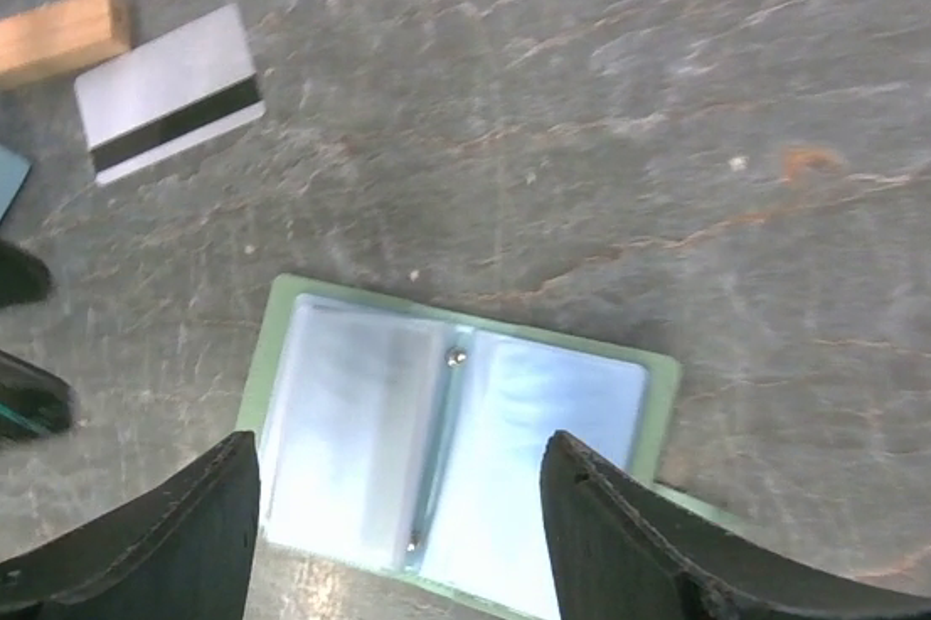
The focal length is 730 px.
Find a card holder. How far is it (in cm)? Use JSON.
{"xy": [463, 437], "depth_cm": 26.9}
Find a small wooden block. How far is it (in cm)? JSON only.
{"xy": [51, 36], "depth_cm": 31.8}
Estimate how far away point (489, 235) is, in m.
0.278
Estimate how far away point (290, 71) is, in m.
0.303
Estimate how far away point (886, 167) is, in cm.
24.4
